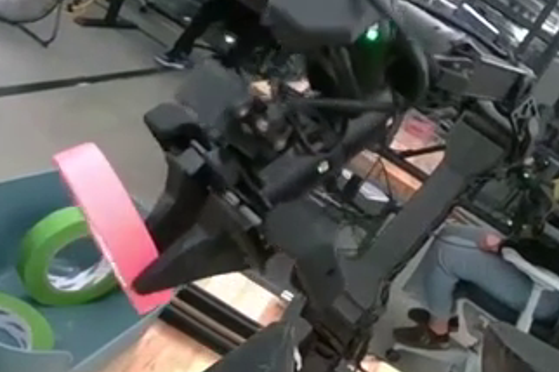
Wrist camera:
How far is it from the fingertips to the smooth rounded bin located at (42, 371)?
39.4 cm.
